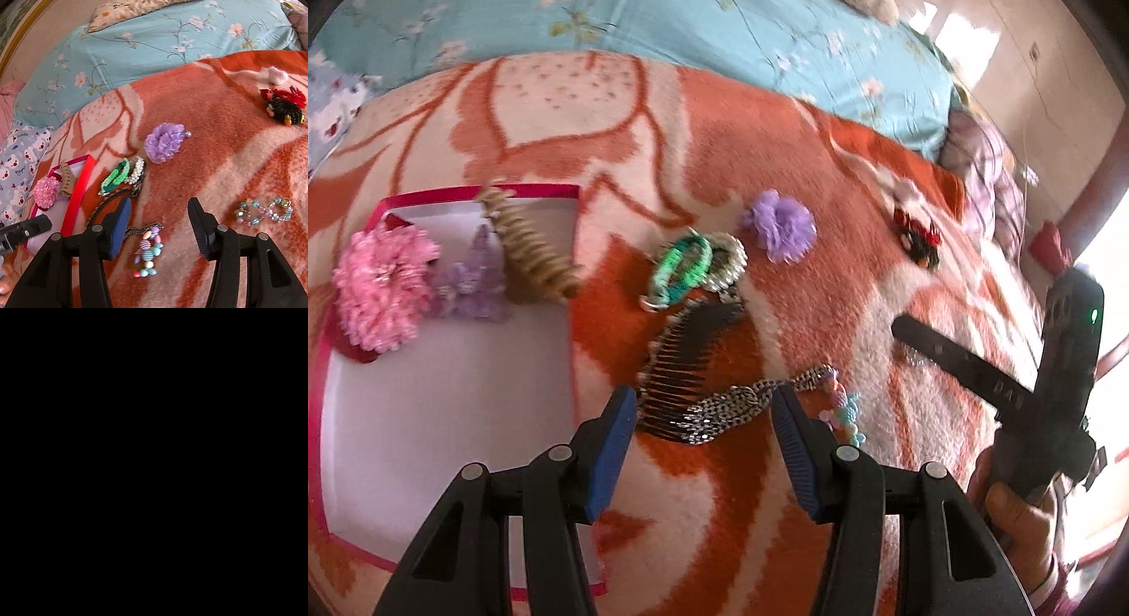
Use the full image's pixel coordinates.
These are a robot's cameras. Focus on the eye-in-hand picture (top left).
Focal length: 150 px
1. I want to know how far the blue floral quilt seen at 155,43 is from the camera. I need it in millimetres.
It's 369 mm away.
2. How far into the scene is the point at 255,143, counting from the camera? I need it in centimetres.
That's 17.2 cm.
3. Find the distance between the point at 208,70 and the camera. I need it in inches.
The camera is 14.0 in from the point at 208,70.
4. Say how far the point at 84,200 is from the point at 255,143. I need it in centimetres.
Roughly 33.5 cm in a straight line.
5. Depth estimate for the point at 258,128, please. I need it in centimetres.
Around 18.2 cm.
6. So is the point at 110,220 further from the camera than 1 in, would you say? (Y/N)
Y
